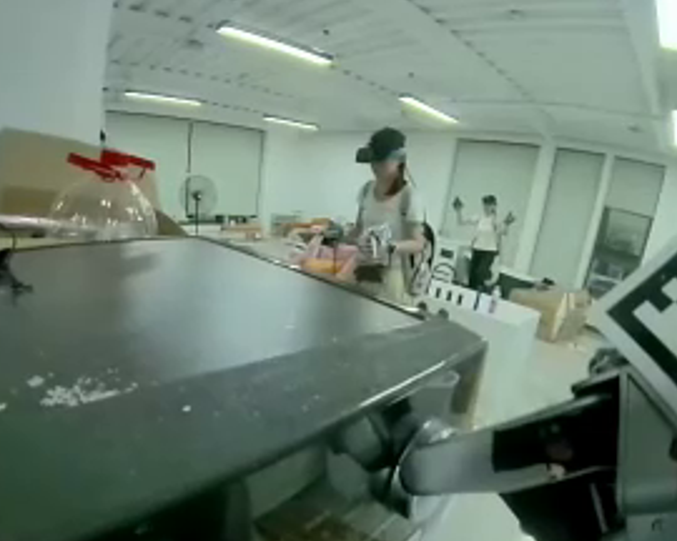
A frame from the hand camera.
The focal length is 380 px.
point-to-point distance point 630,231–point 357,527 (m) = 6.2
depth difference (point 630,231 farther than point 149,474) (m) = 4.6
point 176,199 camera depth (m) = 6.6
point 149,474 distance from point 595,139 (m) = 6.3
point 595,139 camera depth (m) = 4.8
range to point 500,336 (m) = 2.6
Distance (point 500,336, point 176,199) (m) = 5.9
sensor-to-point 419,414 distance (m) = 0.2
